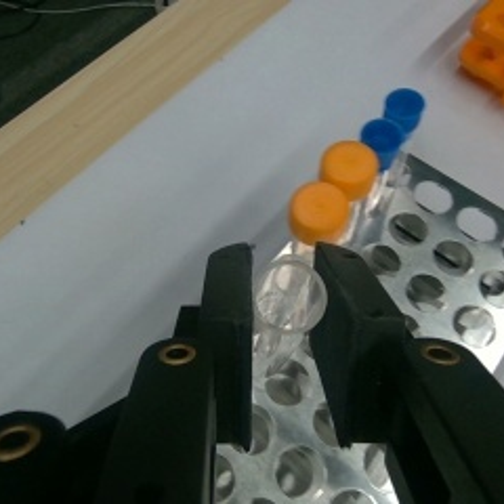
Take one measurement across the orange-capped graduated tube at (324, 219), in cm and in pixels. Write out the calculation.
Physical size ≈ 1.9 cm
Edges: (291, 224), (347, 217)
Size in pixels = √((347 - 291)² + (224 - 217)²) = 56 px
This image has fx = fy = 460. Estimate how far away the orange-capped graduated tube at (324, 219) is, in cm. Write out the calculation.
Distance from the camera = focal length · physical size / size in pixels = 460 · 1.9 / 56 = 15.6 cm
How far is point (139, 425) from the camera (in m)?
0.057
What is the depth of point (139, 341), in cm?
26.4
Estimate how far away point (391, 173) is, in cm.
22.9
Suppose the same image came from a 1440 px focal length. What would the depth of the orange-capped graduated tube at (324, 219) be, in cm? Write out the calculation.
Distance from the camera = focal length · physical size / size in pixels = 1440 · 1.9 / 56 = 48.9 cm
